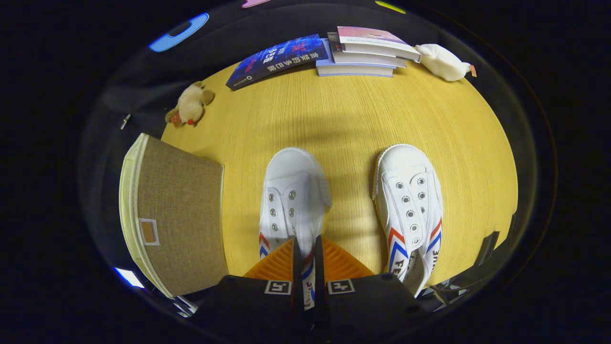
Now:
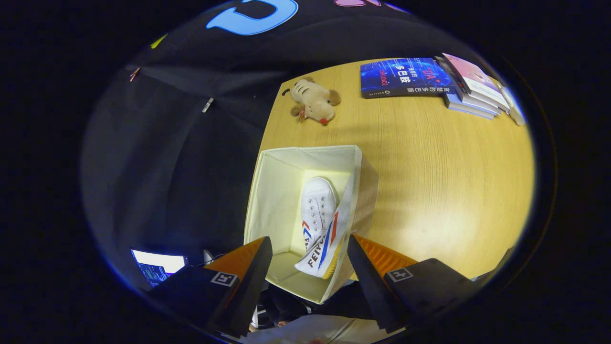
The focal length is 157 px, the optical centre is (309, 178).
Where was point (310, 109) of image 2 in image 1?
[181, 112]
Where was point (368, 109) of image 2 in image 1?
[232, 99]
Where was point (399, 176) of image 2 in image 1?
[244, 163]
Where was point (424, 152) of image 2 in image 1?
[275, 128]
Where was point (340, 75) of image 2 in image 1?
[224, 74]
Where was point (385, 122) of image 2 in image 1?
[241, 108]
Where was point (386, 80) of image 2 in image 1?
[250, 67]
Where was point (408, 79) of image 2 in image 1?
[271, 58]
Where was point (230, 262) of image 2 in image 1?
on the gripper
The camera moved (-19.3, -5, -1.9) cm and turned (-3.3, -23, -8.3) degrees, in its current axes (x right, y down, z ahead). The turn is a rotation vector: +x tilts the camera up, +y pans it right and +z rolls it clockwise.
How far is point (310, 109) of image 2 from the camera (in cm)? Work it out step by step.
In image 1: (181, 112)
Lens distortion: too large to triangulate
Depth ≈ 41.6 cm
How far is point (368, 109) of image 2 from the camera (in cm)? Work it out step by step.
In image 1: (232, 99)
Lens distortion: too large to triangulate
Depth ≈ 37.6 cm
